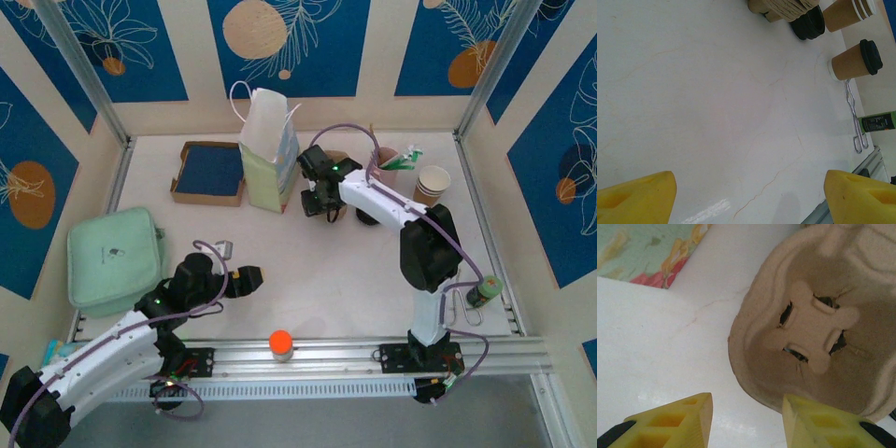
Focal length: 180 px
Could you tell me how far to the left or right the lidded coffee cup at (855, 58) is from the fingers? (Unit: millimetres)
Looks like 251 millimetres to the right.
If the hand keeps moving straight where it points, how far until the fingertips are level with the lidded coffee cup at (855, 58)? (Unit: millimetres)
Around 371 millimetres forward.
